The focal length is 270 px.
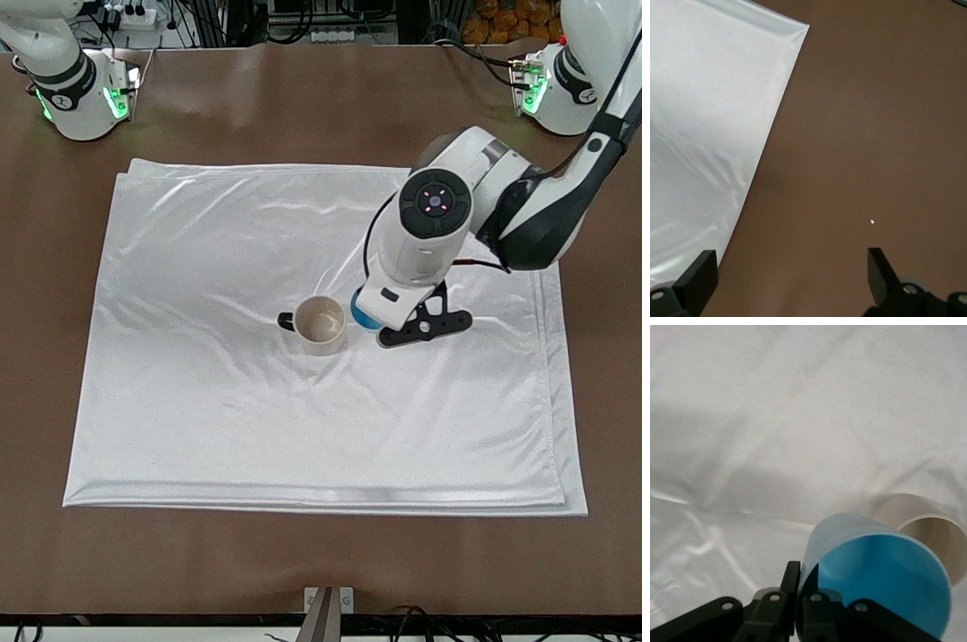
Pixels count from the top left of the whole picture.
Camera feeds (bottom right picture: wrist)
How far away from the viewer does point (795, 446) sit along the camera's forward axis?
0.33 metres

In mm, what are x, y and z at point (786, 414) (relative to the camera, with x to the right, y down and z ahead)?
(-27, -83, 325)

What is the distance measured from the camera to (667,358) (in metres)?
0.32

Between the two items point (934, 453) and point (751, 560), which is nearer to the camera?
point (934, 453)

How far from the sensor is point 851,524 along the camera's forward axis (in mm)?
180

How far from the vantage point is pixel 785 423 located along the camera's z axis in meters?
0.33

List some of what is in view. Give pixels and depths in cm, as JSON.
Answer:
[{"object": "mug", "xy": [936, 536], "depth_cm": 32.1}, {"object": "blue cup", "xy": [873, 580], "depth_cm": 19.9}]

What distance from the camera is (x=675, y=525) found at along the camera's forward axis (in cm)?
36.7

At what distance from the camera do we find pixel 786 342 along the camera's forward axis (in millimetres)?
307

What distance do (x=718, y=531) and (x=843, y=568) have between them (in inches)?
8.36

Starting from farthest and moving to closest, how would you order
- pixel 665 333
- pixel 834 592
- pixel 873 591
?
pixel 665 333
pixel 873 591
pixel 834 592

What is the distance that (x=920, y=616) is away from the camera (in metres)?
0.15

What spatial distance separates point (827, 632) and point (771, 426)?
0.27 meters

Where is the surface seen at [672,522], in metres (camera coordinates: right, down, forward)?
(-0.180, 0.051, 0.366)

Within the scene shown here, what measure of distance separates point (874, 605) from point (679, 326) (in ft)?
1.15

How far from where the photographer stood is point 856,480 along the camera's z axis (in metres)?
0.34

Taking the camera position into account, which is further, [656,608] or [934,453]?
[656,608]

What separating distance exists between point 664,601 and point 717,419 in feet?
0.89
